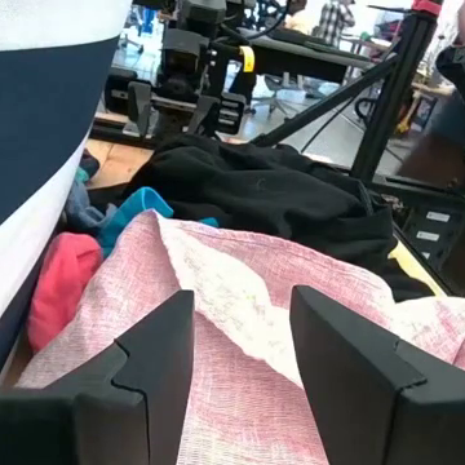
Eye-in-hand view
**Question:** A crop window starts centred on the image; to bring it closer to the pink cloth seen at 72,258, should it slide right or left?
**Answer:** left

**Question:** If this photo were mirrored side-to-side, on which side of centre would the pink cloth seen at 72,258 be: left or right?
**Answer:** right

